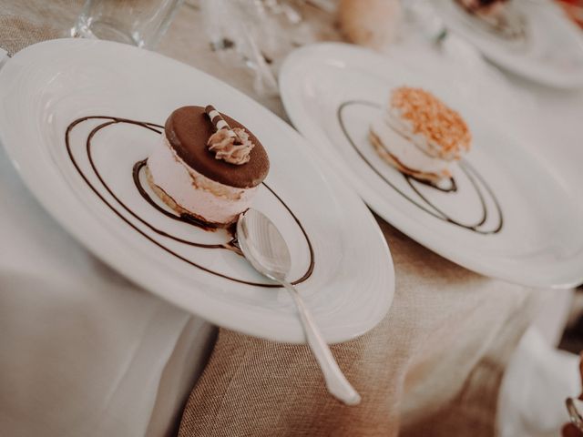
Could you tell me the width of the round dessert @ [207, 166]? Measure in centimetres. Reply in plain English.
The width of the round dessert @ [207, 166] is 7.1 cm.
